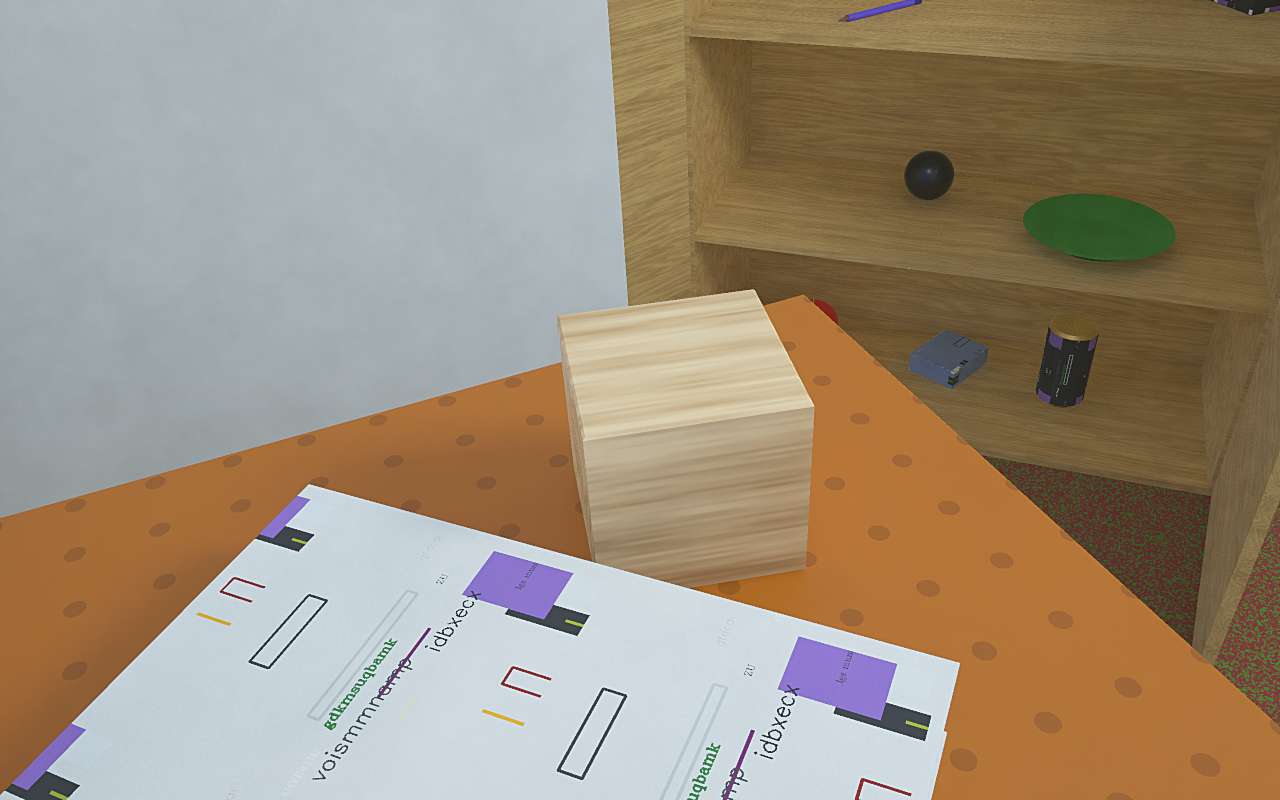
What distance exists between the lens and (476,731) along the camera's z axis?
0.245 m

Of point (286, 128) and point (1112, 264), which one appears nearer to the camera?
point (286, 128)

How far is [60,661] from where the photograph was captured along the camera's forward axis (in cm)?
30.4

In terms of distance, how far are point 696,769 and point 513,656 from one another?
0.177ft

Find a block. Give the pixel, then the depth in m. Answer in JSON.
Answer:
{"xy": [688, 439], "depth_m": 0.280}

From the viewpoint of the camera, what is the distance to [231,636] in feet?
0.891

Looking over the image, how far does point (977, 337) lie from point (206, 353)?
1343 millimetres

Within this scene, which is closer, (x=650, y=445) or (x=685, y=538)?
(x=650, y=445)

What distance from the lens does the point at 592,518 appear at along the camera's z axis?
29.0cm

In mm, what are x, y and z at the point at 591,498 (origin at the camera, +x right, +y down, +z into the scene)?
(-13, 26, 286)

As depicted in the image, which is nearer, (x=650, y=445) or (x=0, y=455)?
(x=650, y=445)

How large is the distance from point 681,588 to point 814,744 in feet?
0.182

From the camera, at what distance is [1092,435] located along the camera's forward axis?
4.907 ft

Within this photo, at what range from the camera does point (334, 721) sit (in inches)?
9.80

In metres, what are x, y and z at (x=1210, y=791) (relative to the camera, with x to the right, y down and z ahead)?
(0.133, 0.091, 0.253)

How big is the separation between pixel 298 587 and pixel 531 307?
0.405 meters

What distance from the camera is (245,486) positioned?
361mm

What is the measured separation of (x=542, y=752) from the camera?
0.785ft
